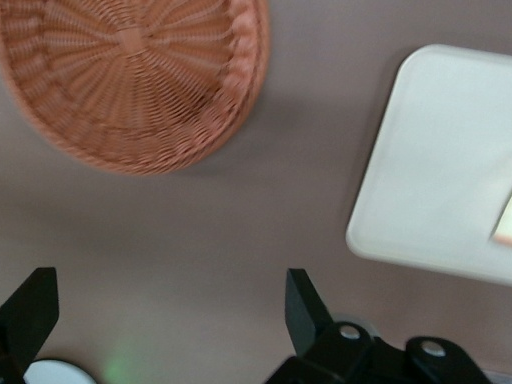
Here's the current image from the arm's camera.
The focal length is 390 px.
Tell me the distance between the camera and the tray at (x=440, y=174). (in millimetres) A rough figure will do. Spell it out. Four hundred sixty-three millimetres
Compute the lateral displacement of the tray at (x=440, y=174) from the center of the fingertips. (in millimetres) A rough figure will do. Spell it out. Two hundred ninety-eight millimetres to the right
